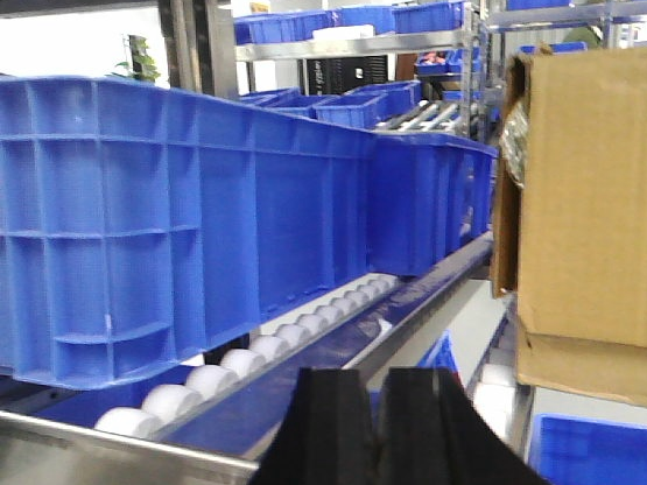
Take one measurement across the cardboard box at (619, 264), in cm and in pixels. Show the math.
Actual span ≈ 19.1 cm
Opposite edges: (619, 50), (619, 399)
Apparent span = 399 - 50 = 349 px
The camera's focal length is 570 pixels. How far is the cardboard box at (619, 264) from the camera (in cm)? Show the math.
Distance = focal length * actual span / apparent span = 570 * 19.1 / 349 = 31.2 cm
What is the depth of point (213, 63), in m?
1.019
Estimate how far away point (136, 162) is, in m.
0.310
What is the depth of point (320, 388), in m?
0.103
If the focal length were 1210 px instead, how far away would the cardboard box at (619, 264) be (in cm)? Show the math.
Distance = focal length * actual span / apparent span = 1210 * 19.1 / 349 = 66.2 cm
